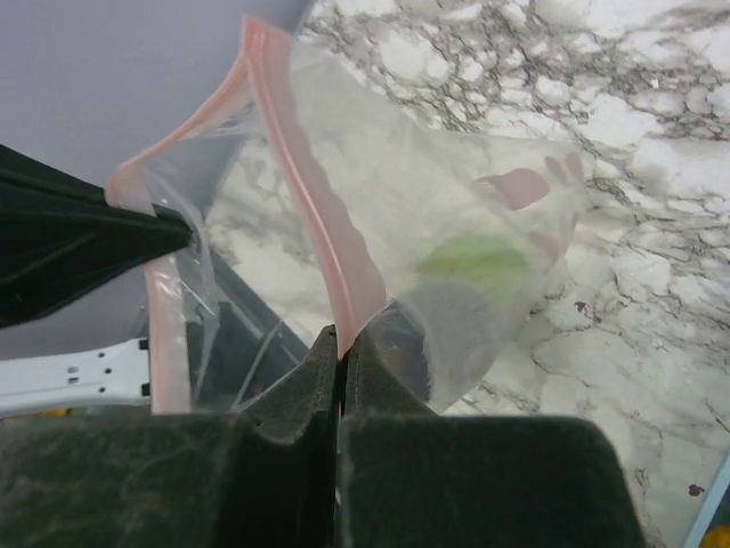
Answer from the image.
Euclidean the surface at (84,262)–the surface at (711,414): 16.0 inches
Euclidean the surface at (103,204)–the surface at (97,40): 18.9 inches
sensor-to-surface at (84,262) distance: 7.5 inches
